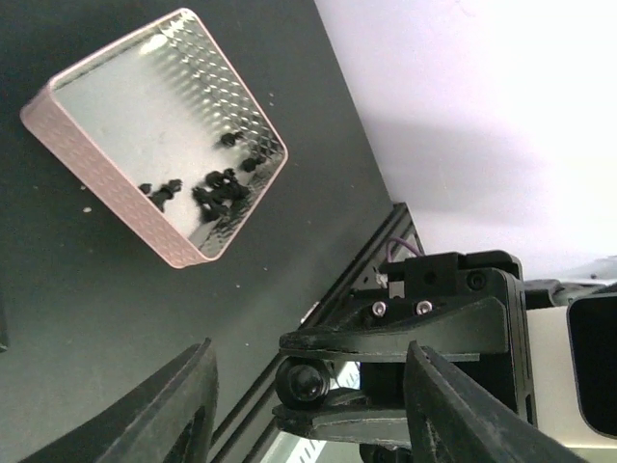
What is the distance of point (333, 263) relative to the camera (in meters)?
0.537

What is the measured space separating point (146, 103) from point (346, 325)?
11.61 inches

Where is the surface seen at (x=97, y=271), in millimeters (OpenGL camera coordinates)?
(-163, -29, -288)

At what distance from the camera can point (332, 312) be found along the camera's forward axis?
0.504m

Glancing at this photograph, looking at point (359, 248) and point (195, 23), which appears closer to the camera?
point (195, 23)

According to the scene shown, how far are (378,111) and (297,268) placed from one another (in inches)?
14.93

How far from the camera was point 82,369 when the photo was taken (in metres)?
0.269

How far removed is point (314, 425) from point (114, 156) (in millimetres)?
288

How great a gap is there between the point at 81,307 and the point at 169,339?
7.7 centimetres

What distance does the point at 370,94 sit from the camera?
691 mm

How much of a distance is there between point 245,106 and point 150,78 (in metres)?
0.094

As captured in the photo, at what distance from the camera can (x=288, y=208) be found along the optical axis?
1.571 feet

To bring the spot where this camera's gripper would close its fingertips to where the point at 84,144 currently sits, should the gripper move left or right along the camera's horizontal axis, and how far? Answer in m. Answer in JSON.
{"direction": "left", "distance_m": 0.153}

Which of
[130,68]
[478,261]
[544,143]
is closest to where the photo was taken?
[478,261]

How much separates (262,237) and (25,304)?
234 millimetres

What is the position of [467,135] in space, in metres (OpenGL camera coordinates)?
(0.269, 0.169, -0.646)

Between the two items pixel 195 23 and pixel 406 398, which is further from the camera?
pixel 195 23

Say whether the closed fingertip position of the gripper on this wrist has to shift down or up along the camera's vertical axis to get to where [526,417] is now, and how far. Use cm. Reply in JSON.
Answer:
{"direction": "down", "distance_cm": 3.3}

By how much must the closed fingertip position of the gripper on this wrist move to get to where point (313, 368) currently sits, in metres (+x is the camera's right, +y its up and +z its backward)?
(0.000, -0.007, -0.016)

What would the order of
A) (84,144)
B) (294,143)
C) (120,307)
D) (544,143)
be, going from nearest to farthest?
(84,144)
(120,307)
(294,143)
(544,143)

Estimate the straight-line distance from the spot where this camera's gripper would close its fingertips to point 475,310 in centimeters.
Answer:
6.5

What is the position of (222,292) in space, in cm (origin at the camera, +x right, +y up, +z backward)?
(-8.8, -5.8, -37.8)

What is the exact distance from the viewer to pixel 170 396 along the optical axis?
2.57 inches

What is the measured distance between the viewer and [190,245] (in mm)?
299

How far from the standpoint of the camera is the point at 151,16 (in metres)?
0.363

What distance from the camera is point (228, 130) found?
0.415 meters
